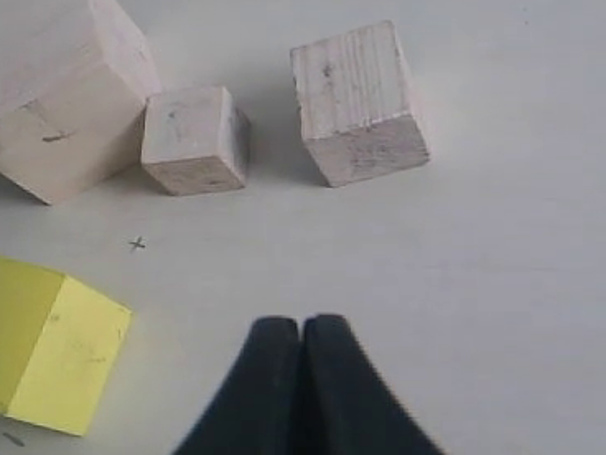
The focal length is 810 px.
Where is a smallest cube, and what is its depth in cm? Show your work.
Position in the image: (196, 134)
Endpoints: (195, 88), (195, 193)
Apparent span = 193 − 88 = 105 px
Physical span ≈ 5.3 cm
Depth = focal length × physical span ÷ apparent span = 810 × 5.3 ÷ 105 = 40.9 cm
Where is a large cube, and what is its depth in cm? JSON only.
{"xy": [50, 75], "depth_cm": 37.2}
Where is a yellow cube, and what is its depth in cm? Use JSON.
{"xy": [20, 340], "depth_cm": 33.6}
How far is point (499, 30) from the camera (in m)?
0.40
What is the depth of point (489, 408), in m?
0.32
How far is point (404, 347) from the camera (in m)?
0.34
